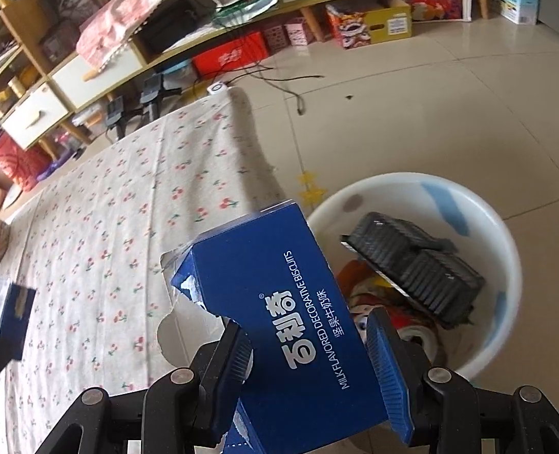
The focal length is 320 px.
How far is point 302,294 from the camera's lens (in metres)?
0.110

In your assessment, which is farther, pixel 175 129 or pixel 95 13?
pixel 95 13

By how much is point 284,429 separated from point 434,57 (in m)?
1.096

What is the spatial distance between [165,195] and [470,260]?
323 millimetres

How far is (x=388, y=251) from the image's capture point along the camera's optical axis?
8.64 inches

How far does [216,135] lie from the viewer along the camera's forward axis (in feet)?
1.206

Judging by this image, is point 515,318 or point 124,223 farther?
point 124,223

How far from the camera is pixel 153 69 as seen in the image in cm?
106.3

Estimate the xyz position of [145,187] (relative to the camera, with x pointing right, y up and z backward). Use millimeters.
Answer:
(-159, 46, -348)

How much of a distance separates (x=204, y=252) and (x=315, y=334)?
0.168 ft

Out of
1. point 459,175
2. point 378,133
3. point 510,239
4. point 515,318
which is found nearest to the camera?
point 515,318

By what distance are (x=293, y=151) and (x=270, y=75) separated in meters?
0.428

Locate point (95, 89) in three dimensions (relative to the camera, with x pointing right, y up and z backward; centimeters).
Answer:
(-74.7, 54.3, -101.8)

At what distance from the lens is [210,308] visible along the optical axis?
0.111 meters

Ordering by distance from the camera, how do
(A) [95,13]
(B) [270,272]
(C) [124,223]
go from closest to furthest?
(B) [270,272]
(C) [124,223]
(A) [95,13]

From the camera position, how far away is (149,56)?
3.265 ft

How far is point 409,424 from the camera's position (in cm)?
5.9

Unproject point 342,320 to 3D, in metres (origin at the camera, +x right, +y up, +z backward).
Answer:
(0.022, -0.033, -0.105)

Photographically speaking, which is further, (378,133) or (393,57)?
(393,57)

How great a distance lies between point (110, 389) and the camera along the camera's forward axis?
0.226 metres

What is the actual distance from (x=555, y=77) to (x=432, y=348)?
1.093 m

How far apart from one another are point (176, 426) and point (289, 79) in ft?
3.443

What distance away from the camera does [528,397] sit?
5.4 centimetres
